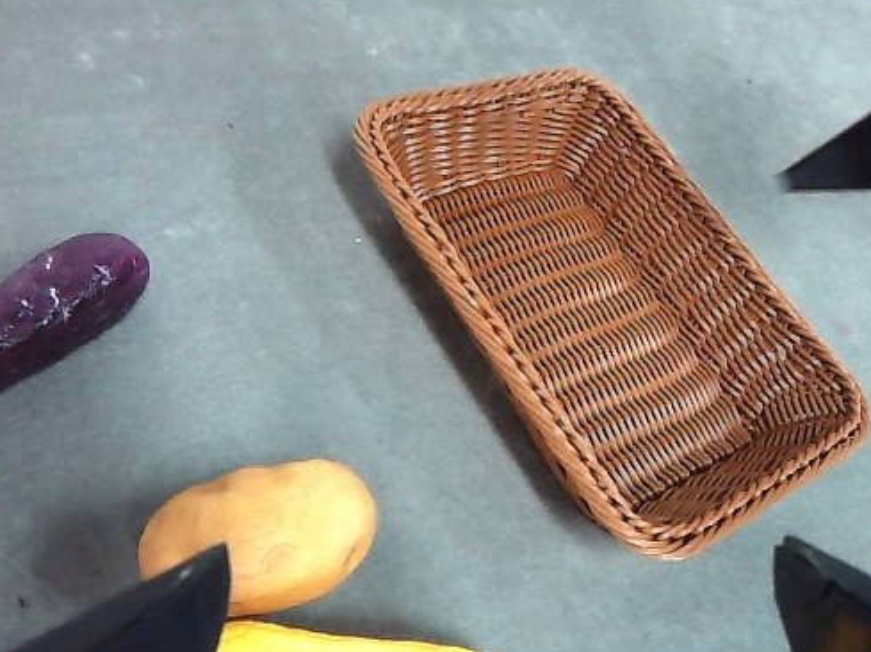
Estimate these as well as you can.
distance left right from fingers to the eggplant @ (27, 323) (centimetres)? A rough figure will do. Just the number. Positive means right. Answer: -21
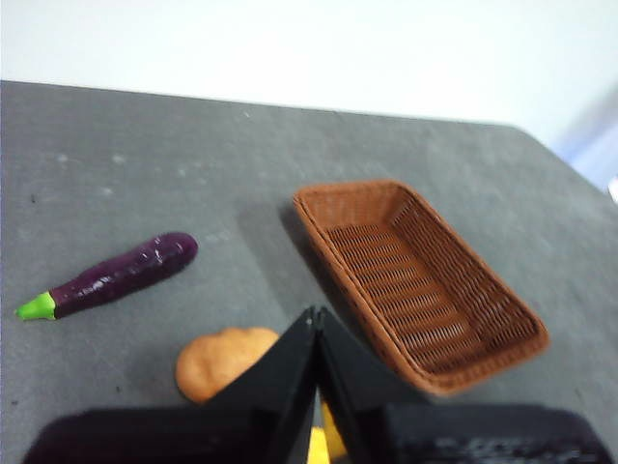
distance left right from fingers to the eggplant @ (121, 274) (centimetres)? A rough figure will do. Just the number. Use signs: + is right. Answer: -18
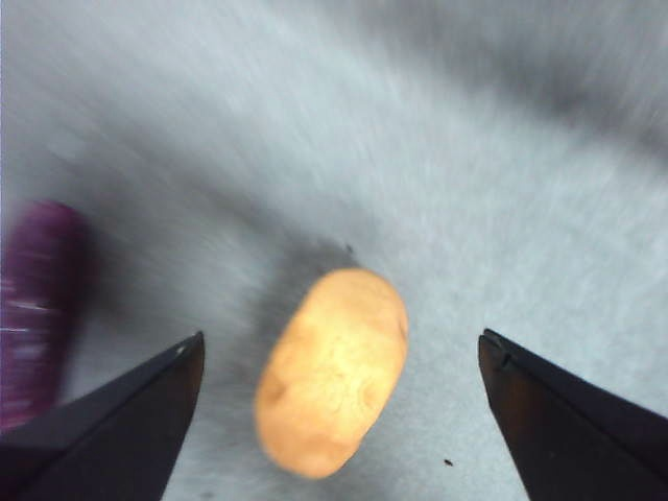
distance left right from fingers to the purple eggplant @ (37, 302) (centimetres)? A rough figure will do. Just the number. Positive means right. Answer: -14
